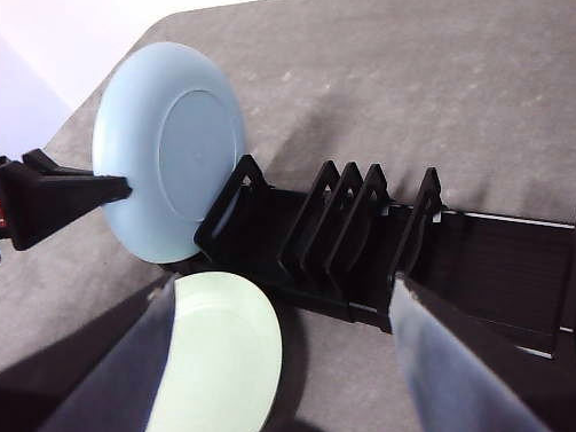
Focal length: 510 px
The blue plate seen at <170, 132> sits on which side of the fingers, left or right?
left

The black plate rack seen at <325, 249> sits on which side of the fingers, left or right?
right

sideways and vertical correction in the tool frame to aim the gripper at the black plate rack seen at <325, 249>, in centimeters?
right by 3.3cm / down by 12.0cm

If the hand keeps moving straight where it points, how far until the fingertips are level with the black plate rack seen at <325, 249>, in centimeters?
24.6cm

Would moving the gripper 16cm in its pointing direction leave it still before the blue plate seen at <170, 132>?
yes

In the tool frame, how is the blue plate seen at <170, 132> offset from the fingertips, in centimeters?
left by 9.2cm / down by 3.7cm / forward by 29.0cm

